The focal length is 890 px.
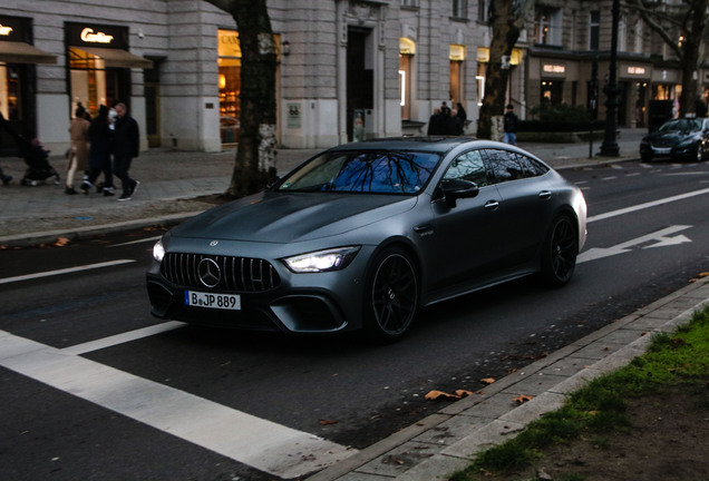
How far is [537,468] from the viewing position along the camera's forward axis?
3.88 meters

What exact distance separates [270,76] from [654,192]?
29.2ft

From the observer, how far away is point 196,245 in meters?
6.46

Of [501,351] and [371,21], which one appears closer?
[501,351]

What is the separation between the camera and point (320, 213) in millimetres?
6695

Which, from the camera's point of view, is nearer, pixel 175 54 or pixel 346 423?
pixel 346 423

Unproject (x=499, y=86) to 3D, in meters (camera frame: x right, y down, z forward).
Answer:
(4.08, -4.33, 24.97)

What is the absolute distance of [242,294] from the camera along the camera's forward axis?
6195mm

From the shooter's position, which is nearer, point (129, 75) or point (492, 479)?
point (492, 479)

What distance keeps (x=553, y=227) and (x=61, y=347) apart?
15.5 feet

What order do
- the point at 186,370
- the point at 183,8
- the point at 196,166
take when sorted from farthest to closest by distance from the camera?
the point at 183,8, the point at 196,166, the point at 186,370

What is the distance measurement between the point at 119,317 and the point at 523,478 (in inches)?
189

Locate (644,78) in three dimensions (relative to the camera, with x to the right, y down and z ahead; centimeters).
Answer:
(2049, -1144, 6278)

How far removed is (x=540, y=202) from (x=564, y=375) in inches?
130

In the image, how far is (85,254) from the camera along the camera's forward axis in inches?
463

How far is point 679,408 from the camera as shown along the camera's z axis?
4.70 metres

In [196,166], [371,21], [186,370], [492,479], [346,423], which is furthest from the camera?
[371,21]

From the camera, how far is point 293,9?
3409 cm

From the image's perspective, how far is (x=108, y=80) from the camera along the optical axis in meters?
29.1

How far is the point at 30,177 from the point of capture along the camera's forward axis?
1900cm

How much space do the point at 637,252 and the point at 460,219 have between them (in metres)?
4.81

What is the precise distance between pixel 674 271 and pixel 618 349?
4.39 metres

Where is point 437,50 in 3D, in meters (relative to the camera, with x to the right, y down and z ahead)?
(4.12, -9.43, 44.16)
